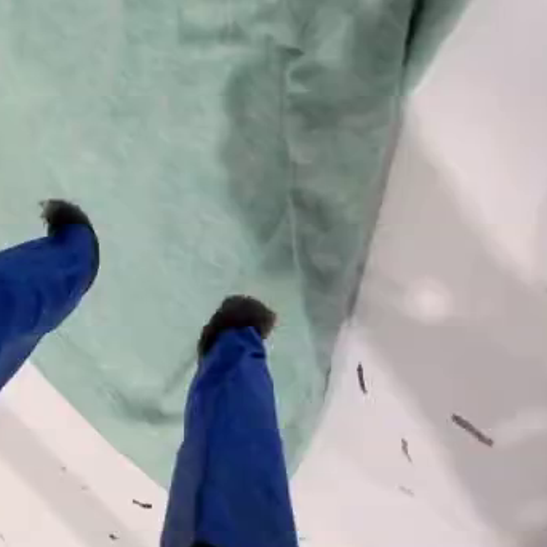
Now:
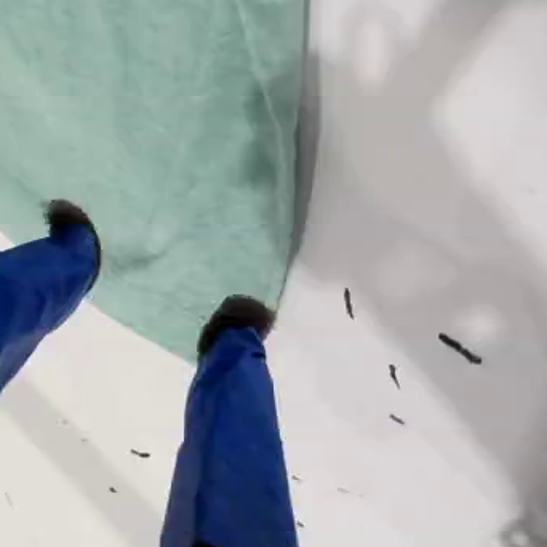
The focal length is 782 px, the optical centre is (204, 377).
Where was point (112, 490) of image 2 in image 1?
[113, 536]
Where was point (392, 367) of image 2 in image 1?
[404, 441]
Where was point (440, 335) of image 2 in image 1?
[453, 416]
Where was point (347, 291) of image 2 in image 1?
[360, 366]
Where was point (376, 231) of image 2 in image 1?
[391, 310]
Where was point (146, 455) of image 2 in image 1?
[148, 505]
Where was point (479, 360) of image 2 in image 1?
[490, 442]
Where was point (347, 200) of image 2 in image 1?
[363, 279]
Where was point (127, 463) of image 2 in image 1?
[128, 512]
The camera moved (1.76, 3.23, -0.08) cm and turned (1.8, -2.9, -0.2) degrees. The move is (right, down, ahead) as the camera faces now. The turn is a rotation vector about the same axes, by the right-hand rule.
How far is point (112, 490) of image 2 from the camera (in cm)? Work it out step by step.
Same point in image 1: (113, 536)
Lens distortion: small
Corrected for the turn = (113, 536) rotated by (-1.8, 2.9, 0.2) degrees = (152, 561)
Shift in y = 561 - 490 = 71 px
Pixels from centre = 561 - 377 = 184 px
Depth = (focal length · move down - pixels from centre · move ahead) / shift = (782 · 3.23 - 184 · (-0.08)) / 71 = (2525.86 - (-14.72)) / 71 = 2540.58 / 71 = 35.8 cm
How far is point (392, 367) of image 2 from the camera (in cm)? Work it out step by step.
Same point in image 1: (404, 441)
Lens distortion: small
Corrected for the turn = (404, 441) rotated by (-1.8, 2.9, 0.2) degrees = (447, 468)
Shift in y = 468 - 367 = 101 px
Pixels from centre = 468 - 377 = 91 px
Depth = (focal length · move down - pixels from centre · move ahead) / shift = (782 · 3.23 - 91 · (-0.08)) / 101 = (2525.86 - (-7.28)) / 101 = 2533.14 / 101 = 25.1 cm
